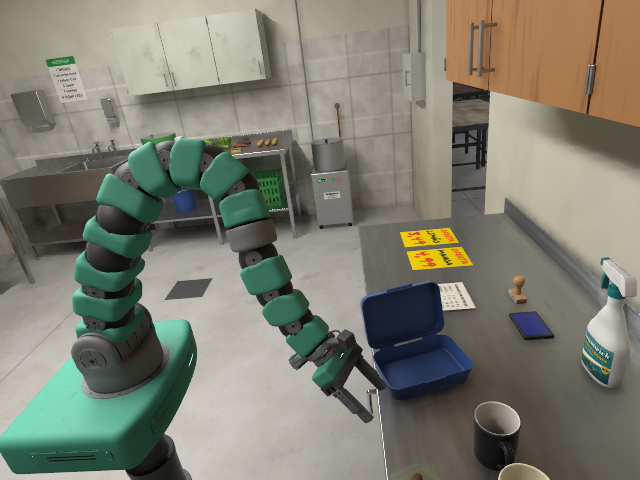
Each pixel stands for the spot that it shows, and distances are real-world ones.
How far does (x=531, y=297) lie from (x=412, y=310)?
0.425 metres

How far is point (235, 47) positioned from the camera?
12.252 feet

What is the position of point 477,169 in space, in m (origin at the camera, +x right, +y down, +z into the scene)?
(2.117, -0.948, 5.521)

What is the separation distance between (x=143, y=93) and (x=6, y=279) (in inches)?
89.87

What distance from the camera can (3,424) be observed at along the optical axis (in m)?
2.260

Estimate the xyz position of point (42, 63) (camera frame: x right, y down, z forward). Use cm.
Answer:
(-281.3, -178.9, 416.4)

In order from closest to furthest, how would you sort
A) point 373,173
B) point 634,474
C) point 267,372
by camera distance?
1. point 634,474
2. point 267,372
3. point 373,173

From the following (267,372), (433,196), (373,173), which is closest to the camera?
(267,372)

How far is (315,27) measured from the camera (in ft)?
12.874

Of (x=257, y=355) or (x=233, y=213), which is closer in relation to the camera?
(x=233, y=213)

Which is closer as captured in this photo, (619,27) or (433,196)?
(619,27)

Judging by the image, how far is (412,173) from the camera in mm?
4466

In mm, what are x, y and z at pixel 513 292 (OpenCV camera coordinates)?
(581, 158, 1234)

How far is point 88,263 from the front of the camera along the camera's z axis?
76.7cm

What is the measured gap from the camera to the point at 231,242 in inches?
30.19

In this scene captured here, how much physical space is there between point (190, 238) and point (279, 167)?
1.241m

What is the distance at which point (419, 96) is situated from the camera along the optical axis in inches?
133.73

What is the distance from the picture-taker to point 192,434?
204.3 centimetres

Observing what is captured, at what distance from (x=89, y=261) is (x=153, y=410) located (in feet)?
1.056

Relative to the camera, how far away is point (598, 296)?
116.1 centimetres

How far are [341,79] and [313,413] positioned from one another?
321.5 centimetres

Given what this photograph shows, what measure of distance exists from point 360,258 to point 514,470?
2.904 meters

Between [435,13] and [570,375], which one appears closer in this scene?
[570,375]
